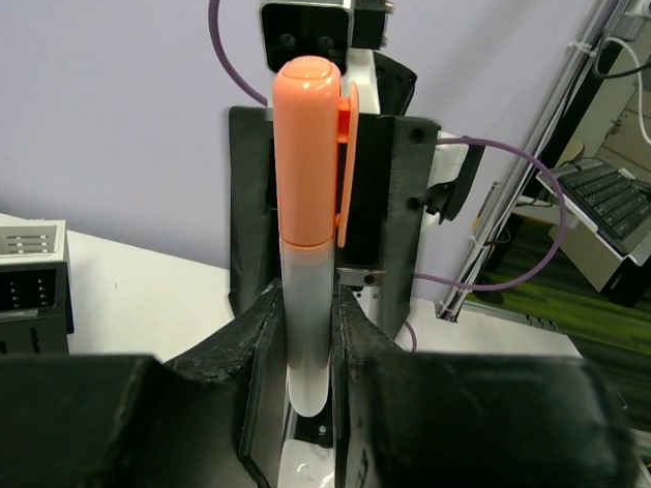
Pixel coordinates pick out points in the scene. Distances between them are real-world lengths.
[request] For the log: distance between the spot at (x=108, y=141) and the spot at (x=464, y=179)? Tell me briefly.
[reply] About 0.64 meters.
[request] The spot at (x=592, y=134) — depth? Answer in a sentence.
[reply] I'd estimate 3.41 meters.
[request] Kindly provide the distance between the spot at (x=596, y=295) and the spot at (x=225, y=345). Tell me briefly.
[reply] Around 3.65 meters.
[request] Please report the distance between the lens and the spot at (x=464, y=179). Answer in a sentence.
[reply] The camera is 0.54 meters from the spot at (x=464, y=179).
[request] Does the spot at (x=596, y=295) appear closer to the camera than the spot at (x=108, y=141) in this picture? (yes/no)
[reply] no
[request] Could you estimate how far the spot at (x=225, y=345) is from the camera? Tell me briefly.
[reply] Roughly 0.09 meters from the viewpoint.
